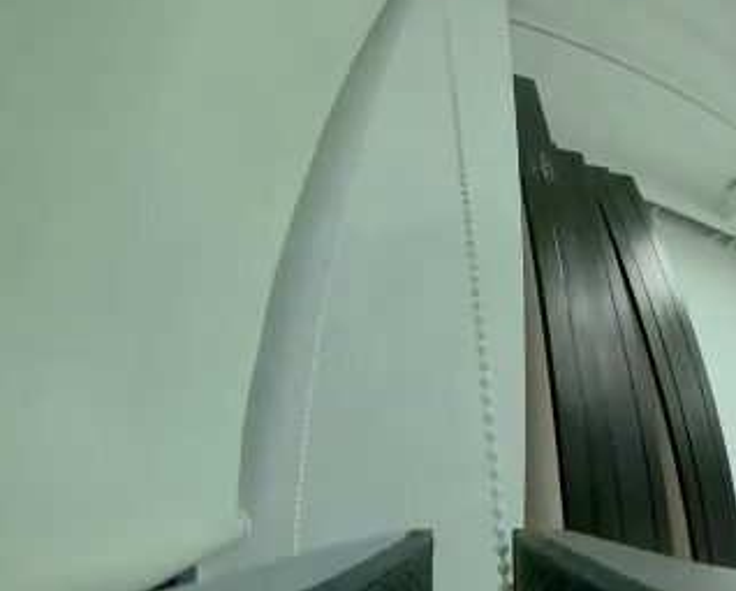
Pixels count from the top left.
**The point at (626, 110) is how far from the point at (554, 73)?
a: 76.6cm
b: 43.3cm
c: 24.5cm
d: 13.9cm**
b

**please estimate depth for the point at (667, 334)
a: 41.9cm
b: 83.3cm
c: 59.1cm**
a

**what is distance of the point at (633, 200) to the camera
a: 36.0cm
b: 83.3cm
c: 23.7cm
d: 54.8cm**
d

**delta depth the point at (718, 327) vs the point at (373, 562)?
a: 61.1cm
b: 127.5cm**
b

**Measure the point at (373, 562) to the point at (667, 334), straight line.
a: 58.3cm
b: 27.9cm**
a

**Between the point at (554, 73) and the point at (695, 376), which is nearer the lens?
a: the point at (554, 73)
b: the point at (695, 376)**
b

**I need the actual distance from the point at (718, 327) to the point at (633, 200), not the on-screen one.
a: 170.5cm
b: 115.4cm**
a

